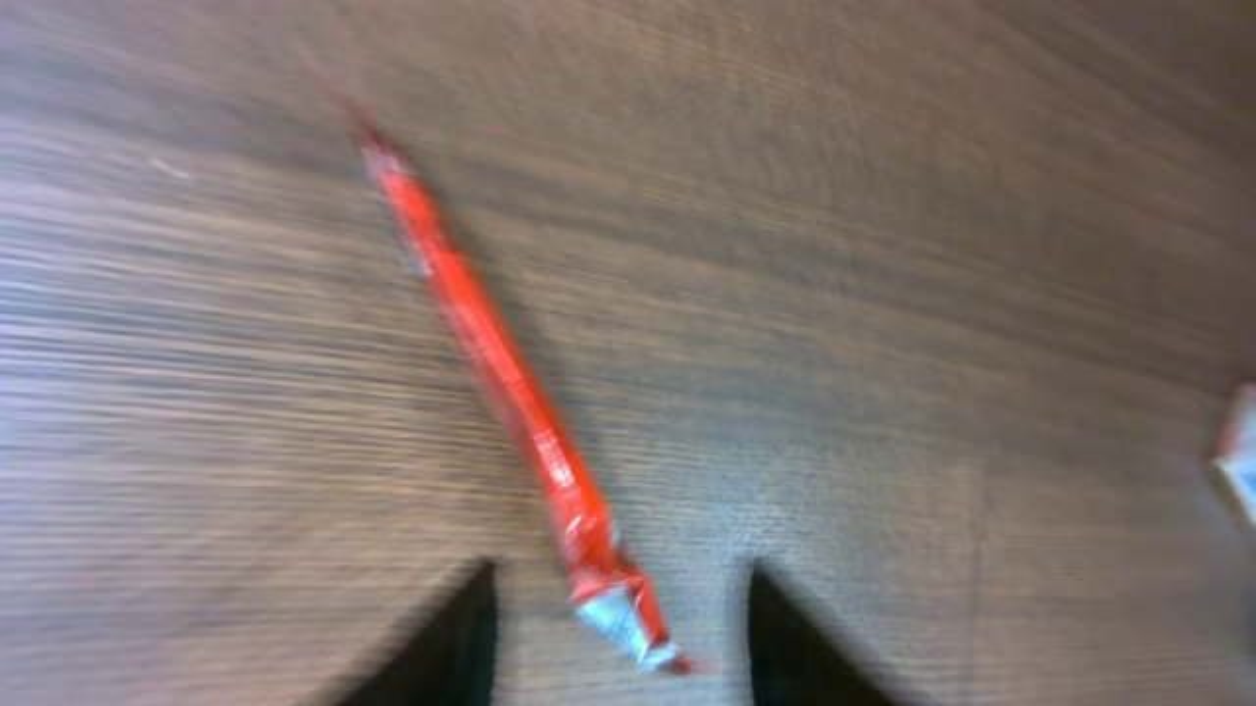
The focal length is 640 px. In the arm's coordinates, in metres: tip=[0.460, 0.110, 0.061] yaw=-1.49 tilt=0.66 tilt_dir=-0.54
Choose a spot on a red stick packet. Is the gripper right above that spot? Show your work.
Red stick packet: pixel (613, 591)
Going straight down, the gripper lands at: (507, 515)
Offset right in the image ≈ 0.029 m
Offset up in the image ≈ -0.021 m
Image right, in the arm's axes = (cos(yaw), sin(yaw)) = (cos(-1.49), sin(-1.49)) = (0.081, -0.997)
Image up, in the arm's axes = (-sin(yaw), cos(yaw)) = (0.997, 0.081)
Move = offset right * image right + offset up * image up = 0.029 * (0.081, -0.997) + (-0.021) * (0.997, 0.081) = (-0.019, -0.031) m
New position = tip + move = (0.460, 0.110) + (-0.019, -0.031) = (0.441, 0.079) m
Distance to move = sqrt((-0.019)^2 + (-0.031)^2) = 0.036 m
Lined up (within 0.02 m)? 0.036 >= 0.02, so no
